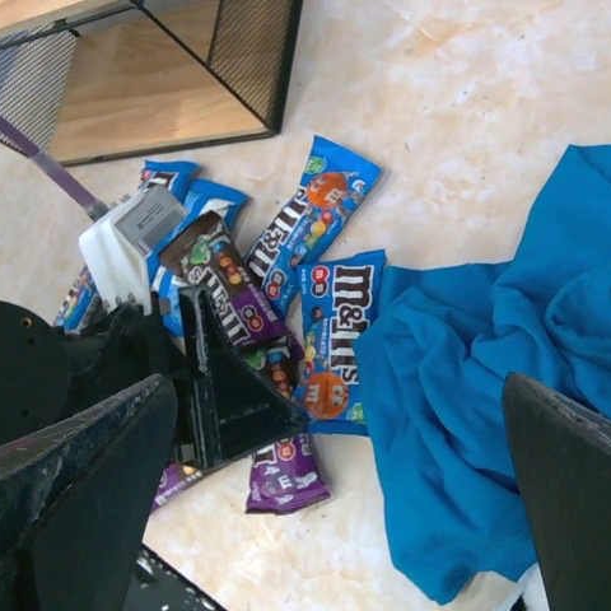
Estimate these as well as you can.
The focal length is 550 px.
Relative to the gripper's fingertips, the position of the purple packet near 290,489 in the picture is lower.
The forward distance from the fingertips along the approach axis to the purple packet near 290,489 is 0.066 m.
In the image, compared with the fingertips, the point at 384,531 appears lower.
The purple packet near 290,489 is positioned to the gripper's left.
